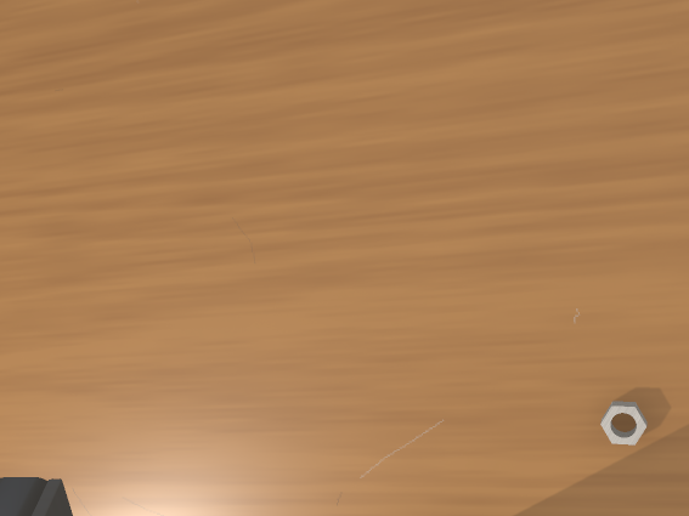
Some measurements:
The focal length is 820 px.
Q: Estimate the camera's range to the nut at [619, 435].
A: About 33.1 cm.
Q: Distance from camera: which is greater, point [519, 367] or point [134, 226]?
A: Point [134, 226].
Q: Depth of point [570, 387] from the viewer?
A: About 34.3 cm.
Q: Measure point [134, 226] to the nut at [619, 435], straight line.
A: About 25.0 cm.
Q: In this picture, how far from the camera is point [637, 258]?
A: About 32.9 cm.
